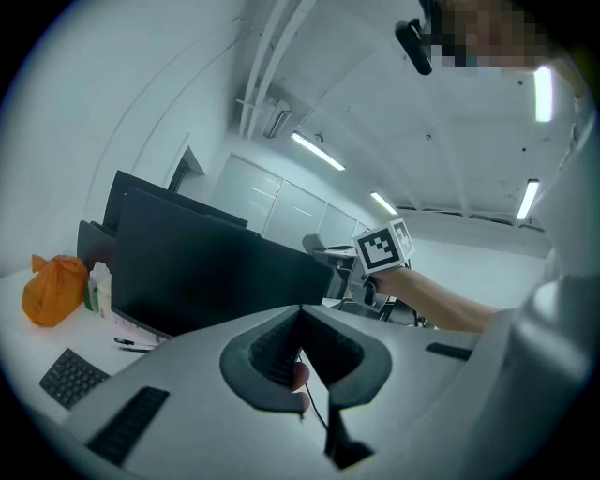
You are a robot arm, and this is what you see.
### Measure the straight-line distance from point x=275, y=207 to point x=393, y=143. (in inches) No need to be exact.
107 in.

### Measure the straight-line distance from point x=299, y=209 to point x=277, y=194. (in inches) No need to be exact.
23 in.

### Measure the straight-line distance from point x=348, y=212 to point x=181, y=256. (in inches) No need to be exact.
150 in.

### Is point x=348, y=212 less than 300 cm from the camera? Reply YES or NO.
NO.

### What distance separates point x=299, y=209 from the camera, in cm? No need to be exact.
305 cm.

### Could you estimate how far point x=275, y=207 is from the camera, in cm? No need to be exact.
283 cm.

